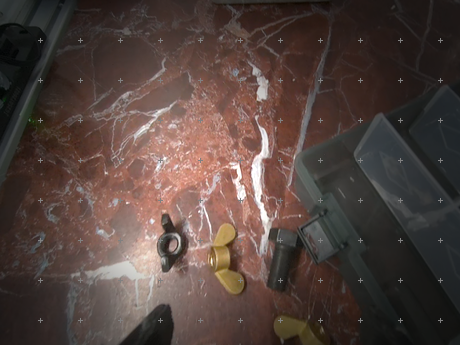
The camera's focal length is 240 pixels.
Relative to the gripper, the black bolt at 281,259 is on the right.
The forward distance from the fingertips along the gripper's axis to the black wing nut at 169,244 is 90 mm.
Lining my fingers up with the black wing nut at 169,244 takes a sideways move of 74 mm left.
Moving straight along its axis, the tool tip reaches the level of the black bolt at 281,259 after 70 mm.
